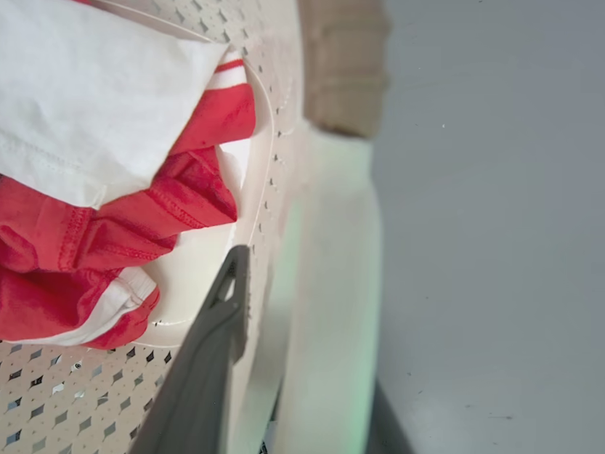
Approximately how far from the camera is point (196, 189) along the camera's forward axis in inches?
7.68

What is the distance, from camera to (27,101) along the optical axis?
14.4 cm

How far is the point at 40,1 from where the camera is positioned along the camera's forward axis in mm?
135

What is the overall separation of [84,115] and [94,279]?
85 millimetres

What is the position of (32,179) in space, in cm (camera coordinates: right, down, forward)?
(-12.2, -2.2, 14.9)

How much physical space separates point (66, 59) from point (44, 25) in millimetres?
15

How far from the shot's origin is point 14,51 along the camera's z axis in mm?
138

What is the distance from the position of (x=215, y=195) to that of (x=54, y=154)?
0.267 feet

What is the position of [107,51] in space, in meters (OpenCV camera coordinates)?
(-0.086, -0.077, 0.150)

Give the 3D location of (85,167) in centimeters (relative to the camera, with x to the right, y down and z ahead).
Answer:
(-10.1, -2.8, 15.7)

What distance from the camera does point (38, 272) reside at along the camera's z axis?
0.17 m

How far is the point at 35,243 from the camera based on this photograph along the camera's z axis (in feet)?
0.51

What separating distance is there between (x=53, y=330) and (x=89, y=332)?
0.062 ft

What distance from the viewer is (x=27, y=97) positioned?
0.14 meters

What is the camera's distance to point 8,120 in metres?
0.14

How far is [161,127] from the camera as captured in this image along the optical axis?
0.549 ft

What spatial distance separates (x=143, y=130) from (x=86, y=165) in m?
0.03
